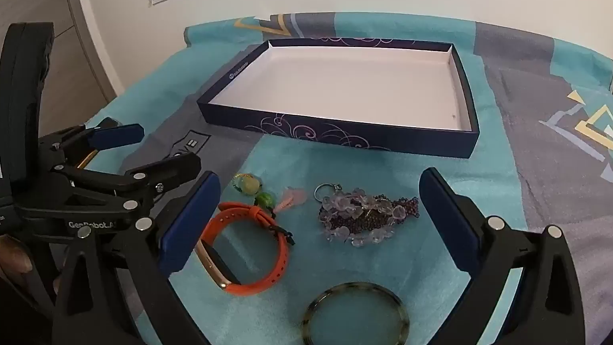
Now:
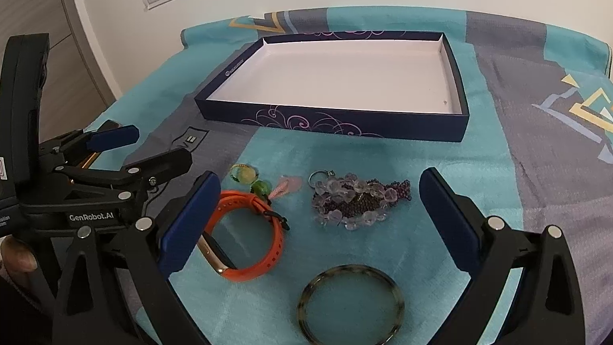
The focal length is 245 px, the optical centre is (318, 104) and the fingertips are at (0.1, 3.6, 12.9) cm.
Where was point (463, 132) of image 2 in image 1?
[472, 149]
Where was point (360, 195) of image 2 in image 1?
[367, 211]
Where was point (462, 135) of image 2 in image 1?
[471, 152]
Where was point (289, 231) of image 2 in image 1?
[294, 246]
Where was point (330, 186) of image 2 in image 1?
[338, 203]
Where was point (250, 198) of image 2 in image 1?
[255, 210]
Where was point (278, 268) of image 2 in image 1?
[282, 283]
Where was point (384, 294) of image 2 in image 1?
[389, 311]
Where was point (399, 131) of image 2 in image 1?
[408, 145]
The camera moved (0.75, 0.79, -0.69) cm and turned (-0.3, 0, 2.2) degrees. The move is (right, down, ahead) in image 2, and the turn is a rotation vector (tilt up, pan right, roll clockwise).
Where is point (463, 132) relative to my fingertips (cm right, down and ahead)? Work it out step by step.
Same point in image 1: (472, 149)
Lens distortion: too large to triangulate
Depth: about 18.0 cm
Right of the camera: about 12.3 cm
Down from the camera: about 2.4 cm
From the fingertips = (right, down, depth) - fingertips = (12.3, 2.4, 18.0) - (0.1, 3.6, 12.9) = (12.2, -1.2, 5.1) cm
Would closing now pinch that exact spot? no
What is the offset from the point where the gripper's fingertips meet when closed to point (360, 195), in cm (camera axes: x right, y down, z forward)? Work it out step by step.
Same point in image 1: (367, 211)
Lens distortion: too large to triangulate
Depth: about 16.3 cm
Right of the camera: about 3.0 cm
Down from the camera: about 6.5 cm
From the fingertips = (right, down, depth) - fingertips = (3.0, 6.5, 16.3) - (0.1, 3.6, 12.9) = (2.9, 2.9, 3.4) cm
Would closing now pinch that exact spot? no
